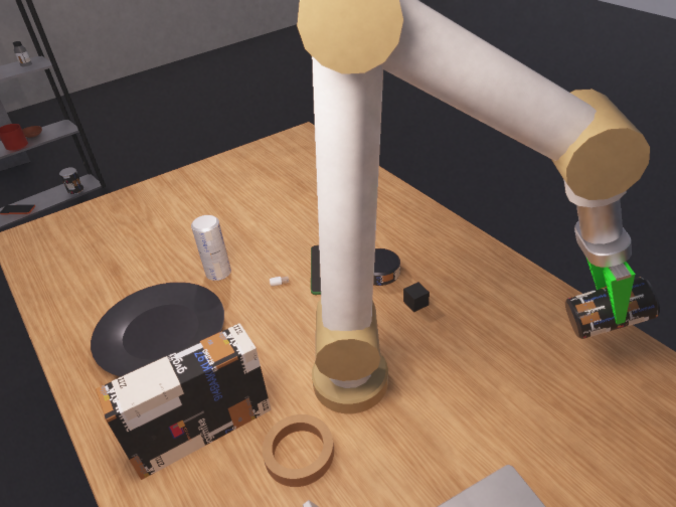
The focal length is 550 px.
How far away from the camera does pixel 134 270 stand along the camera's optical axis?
1189 millimetres

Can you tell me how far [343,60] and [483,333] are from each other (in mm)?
626

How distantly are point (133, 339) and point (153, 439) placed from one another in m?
0.290

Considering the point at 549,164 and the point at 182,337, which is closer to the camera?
the point at 182,337

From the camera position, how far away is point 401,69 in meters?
0.553

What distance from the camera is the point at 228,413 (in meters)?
0.842

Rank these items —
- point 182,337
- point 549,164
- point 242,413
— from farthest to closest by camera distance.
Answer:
point 549,164
point 182,337
point 242,413

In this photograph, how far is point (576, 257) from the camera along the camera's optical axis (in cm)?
215.2

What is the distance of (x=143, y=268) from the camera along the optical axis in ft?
3.912

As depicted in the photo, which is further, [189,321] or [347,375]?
[189,321]

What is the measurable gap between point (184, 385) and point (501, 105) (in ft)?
1.788

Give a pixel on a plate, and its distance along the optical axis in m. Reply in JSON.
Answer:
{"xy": [155, 325], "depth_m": 1.053}

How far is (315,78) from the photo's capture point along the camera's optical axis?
572 mm

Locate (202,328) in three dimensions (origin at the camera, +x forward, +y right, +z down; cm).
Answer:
(103.4, -25.0, 13.9)

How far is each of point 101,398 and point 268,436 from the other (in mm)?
239

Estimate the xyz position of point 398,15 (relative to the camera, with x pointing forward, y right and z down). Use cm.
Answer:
(49.4, 5.6, -21.7)

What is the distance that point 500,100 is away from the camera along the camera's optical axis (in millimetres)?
569

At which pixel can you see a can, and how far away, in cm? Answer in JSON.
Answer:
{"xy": [601, 313], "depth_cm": 79.4}

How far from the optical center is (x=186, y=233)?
1277 mm
